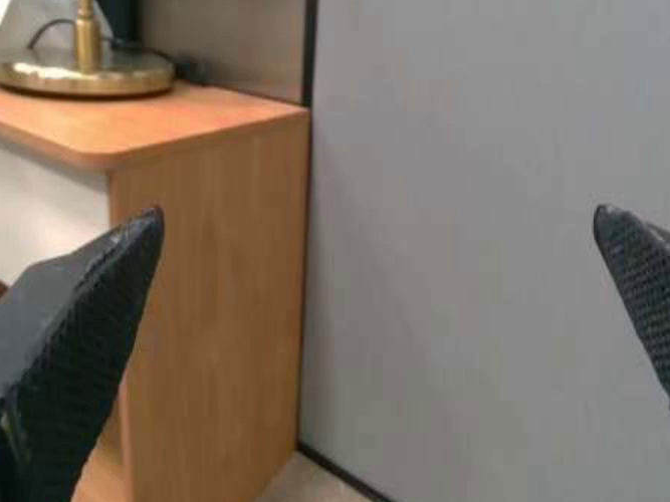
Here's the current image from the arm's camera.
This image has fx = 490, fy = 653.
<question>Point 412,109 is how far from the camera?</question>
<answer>0.609 m</answer>
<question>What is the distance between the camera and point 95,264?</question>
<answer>0.094 m</answer>
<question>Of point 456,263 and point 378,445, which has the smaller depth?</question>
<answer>point 456,263</answer>
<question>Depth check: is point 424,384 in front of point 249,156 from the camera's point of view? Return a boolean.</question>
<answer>false</answer>
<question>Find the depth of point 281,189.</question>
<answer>0.671 m</answer>
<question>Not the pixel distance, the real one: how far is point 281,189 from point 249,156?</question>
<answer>0.082 m</answer>
